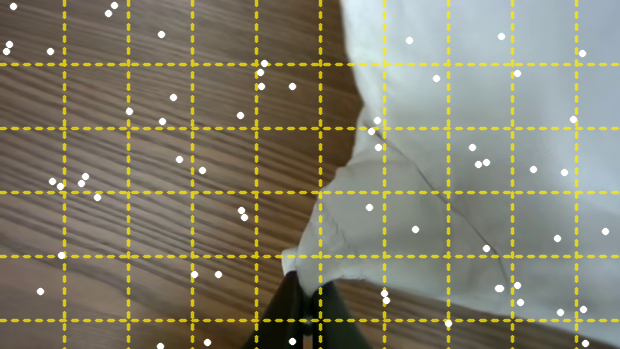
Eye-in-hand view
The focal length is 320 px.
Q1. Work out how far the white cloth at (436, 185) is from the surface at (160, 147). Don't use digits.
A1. Sixteen centimetres.

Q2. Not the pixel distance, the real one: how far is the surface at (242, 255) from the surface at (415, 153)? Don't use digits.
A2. Twelve centimetres.

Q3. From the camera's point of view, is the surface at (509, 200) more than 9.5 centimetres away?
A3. Yes.

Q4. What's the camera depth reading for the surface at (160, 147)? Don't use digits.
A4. Seventeen centimetres.

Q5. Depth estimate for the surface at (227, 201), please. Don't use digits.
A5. Eighteen centimetres.

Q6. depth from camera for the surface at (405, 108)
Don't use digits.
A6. Sixteen centimetres.

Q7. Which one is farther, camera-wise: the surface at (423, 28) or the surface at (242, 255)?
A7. The surface at (242, 255).

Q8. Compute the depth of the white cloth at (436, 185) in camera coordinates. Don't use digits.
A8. Eighteen centimetres.

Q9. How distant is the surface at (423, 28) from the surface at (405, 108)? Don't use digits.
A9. Four centimetres.

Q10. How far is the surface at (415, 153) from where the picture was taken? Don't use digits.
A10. Seventeen centimetres.

